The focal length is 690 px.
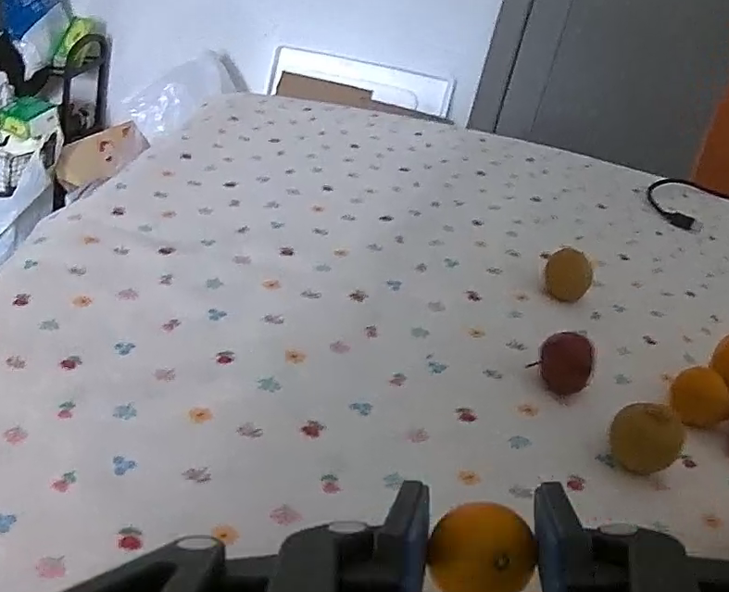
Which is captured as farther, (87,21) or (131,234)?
(87,21)

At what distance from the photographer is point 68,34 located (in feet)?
5.041

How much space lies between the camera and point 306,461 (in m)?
0.204

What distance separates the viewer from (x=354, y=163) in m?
0.432

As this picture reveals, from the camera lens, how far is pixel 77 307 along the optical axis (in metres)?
0.250

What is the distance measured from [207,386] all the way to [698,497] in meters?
0.175

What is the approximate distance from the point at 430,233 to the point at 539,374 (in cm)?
12.0

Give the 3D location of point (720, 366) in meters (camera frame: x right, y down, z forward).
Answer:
(0.148, 0.029, 0.260)

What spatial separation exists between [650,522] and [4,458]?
7.98 inches

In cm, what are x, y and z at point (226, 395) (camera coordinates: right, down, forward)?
(-4.6, 3.2, 22.4)

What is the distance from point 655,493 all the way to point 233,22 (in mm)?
1670

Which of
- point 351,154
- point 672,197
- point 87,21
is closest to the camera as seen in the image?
point 351,154

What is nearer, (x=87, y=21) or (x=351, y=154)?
(x=351, y=154)

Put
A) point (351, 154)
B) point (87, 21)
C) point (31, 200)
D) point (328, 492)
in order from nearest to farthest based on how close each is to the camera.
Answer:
1. point (328, 492)
2. point (351, 154)
3. point (31, 200)
4. point (87, 21)

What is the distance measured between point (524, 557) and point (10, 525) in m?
0.133

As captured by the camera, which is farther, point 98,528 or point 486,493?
point 486,493

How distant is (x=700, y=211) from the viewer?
0.499m

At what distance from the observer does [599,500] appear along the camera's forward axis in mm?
208

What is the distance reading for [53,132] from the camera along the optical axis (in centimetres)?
144.9

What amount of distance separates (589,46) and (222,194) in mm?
1461

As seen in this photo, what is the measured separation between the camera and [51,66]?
1532 mm

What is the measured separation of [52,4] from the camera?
1.516 meters

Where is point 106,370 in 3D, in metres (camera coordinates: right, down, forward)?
(-0.089, 0.024, 0.224)
